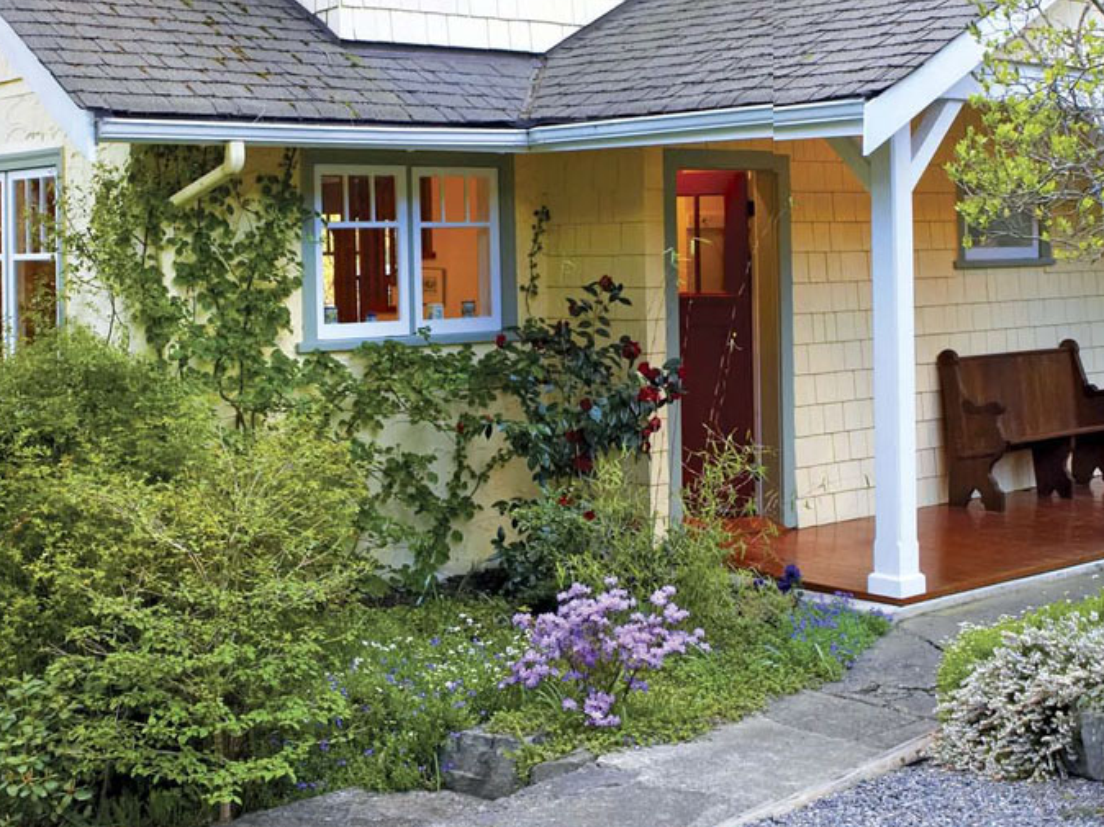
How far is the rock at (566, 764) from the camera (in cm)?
635.7
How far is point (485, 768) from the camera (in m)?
6.31
